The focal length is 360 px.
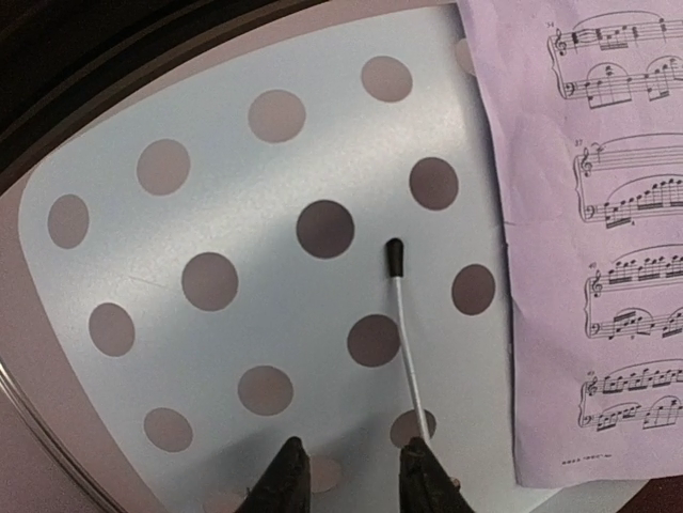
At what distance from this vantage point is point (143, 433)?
4.39 inches

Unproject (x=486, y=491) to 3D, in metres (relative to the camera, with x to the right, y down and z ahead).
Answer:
(0.065, 0.108, 0.142)

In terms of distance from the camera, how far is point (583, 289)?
0.114 m

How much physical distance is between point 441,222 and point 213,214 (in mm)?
79

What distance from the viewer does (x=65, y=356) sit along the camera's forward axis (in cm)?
10.5

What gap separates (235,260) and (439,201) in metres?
0.074

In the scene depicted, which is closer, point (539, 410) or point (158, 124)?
point (158, 124)

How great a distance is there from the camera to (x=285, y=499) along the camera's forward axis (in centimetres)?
6.7

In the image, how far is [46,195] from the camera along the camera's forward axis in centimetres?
9.9

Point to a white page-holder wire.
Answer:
(406, 346)

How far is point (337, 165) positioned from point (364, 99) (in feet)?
0.086

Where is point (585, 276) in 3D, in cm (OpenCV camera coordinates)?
(8.6, 0.3, 11.3)

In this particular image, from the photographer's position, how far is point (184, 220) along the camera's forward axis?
110 millimetres

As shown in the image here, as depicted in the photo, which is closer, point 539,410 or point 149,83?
point 149,83

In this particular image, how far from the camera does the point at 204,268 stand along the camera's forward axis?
0.368 ft

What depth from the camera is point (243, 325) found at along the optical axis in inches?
4.57

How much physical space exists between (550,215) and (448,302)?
5.0 centimetres
